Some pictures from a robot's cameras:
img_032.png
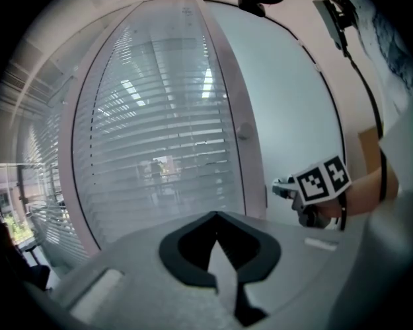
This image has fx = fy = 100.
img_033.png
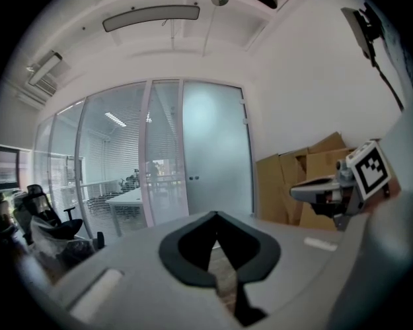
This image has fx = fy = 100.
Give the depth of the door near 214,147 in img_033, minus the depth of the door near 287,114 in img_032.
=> 883 mm
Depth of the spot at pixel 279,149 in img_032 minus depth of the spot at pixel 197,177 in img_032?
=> 113 mm
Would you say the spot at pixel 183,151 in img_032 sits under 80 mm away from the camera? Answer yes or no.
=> no
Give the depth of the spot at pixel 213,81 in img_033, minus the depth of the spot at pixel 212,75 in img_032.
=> 942 mm
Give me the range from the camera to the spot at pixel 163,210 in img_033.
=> 983 mm
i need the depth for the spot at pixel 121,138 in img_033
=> 893 mm
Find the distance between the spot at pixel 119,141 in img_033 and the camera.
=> 887 mm
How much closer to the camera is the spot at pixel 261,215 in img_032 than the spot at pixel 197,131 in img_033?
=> 885 mm
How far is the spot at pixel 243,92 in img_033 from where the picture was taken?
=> 1217 mm
